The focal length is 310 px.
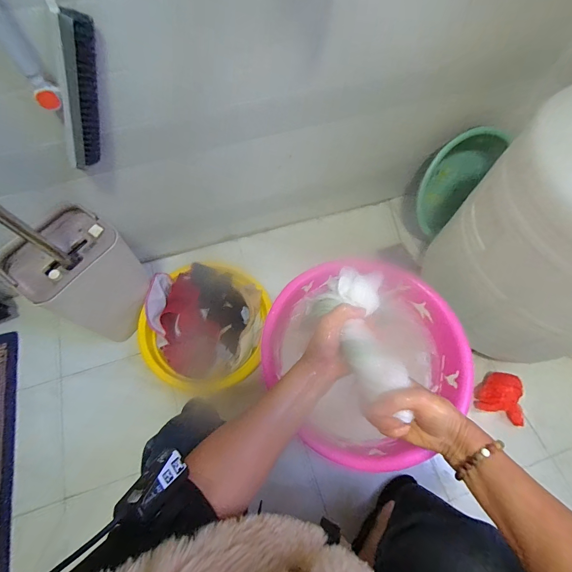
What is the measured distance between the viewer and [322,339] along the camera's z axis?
0.42 m

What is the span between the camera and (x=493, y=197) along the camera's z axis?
634mm

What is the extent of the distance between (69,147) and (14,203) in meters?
0.20

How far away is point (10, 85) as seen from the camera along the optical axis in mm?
558

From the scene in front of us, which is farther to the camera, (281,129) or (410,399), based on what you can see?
(281,129)

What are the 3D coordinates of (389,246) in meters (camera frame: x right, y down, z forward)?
(0.356, -0.140, 1.078)

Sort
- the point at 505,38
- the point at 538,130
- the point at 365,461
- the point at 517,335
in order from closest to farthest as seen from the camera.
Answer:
1. the point at 365,461
2. the point at 538,130
3. the point at 517,335
4. the point at 505,38

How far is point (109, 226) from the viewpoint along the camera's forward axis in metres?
0.64

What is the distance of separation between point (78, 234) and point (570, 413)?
1349 millimetres

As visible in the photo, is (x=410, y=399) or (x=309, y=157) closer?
(x=410, y=399)

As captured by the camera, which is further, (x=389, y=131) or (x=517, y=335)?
(x=389, y=131)

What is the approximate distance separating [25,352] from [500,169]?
1.24 metres

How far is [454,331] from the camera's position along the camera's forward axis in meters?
0.57

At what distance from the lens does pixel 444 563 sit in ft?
1.16

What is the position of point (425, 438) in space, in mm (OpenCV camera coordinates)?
(169, 186, 387)

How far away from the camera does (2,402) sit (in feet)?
2.47

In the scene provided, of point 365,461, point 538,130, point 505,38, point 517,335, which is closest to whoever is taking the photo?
point 365,461

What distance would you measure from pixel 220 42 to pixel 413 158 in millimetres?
743

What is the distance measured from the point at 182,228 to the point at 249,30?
1.772ft

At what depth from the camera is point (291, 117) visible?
0.86m

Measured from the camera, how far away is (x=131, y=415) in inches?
32.54

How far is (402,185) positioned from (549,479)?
0.94 meters

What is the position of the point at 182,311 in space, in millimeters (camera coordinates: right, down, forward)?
(-294, 69, 851)
